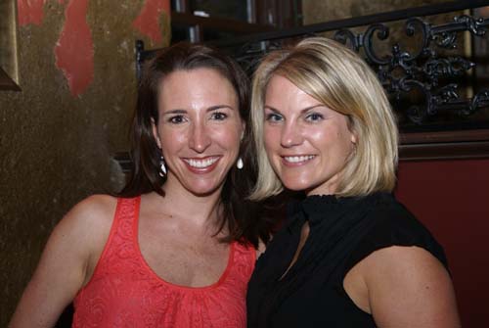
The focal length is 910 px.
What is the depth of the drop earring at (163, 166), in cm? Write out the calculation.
Opposite edges: (163, 156), (163, 176)
Real size ≈ 3.3 cm
Size in pixels = 176 − 156 = 20 px
Depth = focal length × real size ÷ size in pixels = 910 × 3.3 ÷ 20 = 150.2 cm
